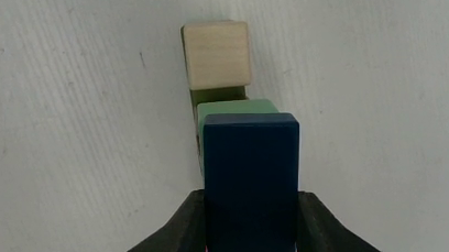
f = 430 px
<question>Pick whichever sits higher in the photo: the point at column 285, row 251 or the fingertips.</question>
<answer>the fingertips</answer>
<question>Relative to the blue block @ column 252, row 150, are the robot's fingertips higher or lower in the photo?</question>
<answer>lower</answer>
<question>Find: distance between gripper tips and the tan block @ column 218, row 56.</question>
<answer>0.074 m</answer>
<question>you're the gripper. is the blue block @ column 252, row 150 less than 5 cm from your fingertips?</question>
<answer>yes</answer>
